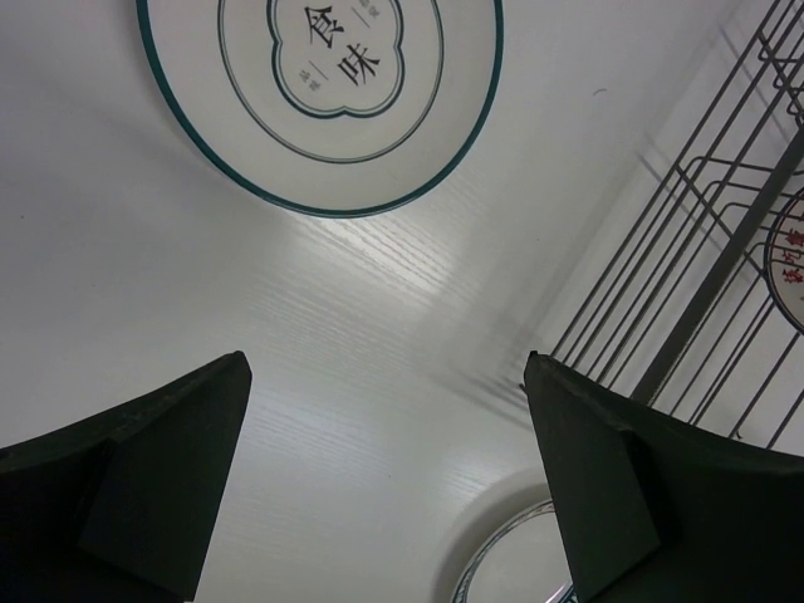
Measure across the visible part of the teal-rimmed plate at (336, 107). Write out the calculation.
True span ≈ 16.7 cm
Edge pixels: (171, 108), (489, 108)
Span in pixels = 489 - 171 = 318 px
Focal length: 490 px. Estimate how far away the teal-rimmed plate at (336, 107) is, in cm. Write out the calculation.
Distance from the camera = focal length × true span / span in pixels = 490 × 16.7 / 318 = 25.7 cm
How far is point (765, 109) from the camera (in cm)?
39.7
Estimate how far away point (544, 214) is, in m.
0.34
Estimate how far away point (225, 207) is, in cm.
25.0
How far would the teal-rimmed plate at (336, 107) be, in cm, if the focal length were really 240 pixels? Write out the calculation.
Distance from the camera = focal length × true span / span in pixels = 240 × 16.7 / 318 = 12.6 cm
